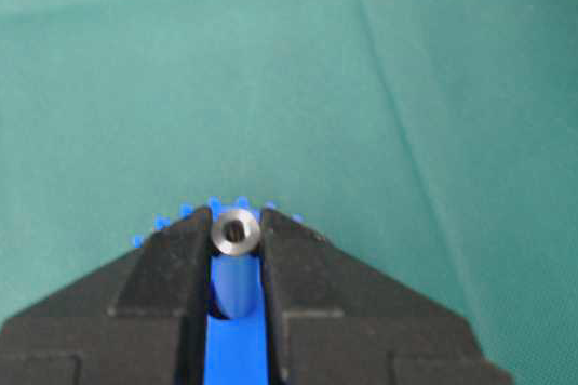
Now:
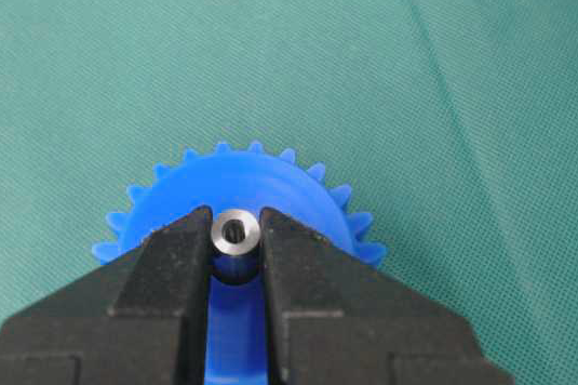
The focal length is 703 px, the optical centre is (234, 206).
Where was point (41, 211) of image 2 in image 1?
[58, 254]
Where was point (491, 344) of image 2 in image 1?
hidden
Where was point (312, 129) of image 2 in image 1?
[293, 180]
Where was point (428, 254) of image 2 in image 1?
hidden
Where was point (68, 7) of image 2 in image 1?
[81, 75]
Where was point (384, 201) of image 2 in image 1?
[354, 243]
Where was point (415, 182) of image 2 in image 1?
[381, 226]
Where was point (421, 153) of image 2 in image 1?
[387, 201]
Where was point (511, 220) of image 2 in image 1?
[464, 259]
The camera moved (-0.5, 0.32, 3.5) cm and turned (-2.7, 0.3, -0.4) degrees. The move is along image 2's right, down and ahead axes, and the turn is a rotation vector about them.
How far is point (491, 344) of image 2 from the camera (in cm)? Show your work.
Same point in image 1: hidden, so can't triangulate
Depth: about 20.3 cm
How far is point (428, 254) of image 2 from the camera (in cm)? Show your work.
Same point in image 1: hidden, so can't triangulate
Depth: about 21.4 cm
